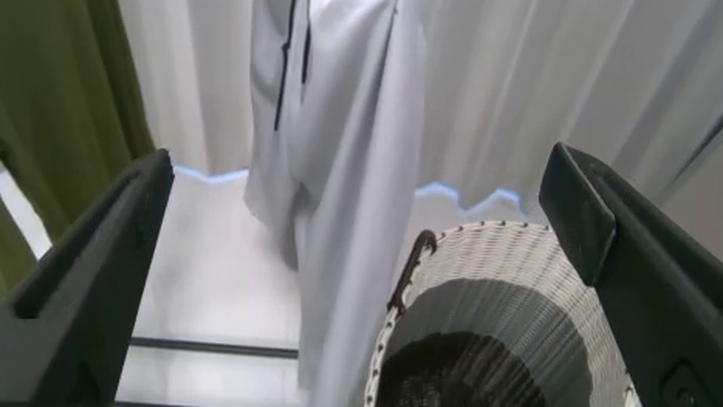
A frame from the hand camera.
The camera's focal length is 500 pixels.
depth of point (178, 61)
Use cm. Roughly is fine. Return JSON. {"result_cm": 120}
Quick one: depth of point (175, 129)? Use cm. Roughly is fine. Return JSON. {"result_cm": 136}
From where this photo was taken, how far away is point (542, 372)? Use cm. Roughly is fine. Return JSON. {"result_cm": 100}
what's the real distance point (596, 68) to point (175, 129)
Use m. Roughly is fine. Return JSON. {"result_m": 1.12}
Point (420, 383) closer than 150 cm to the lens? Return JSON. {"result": true}
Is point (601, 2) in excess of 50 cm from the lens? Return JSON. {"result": true}
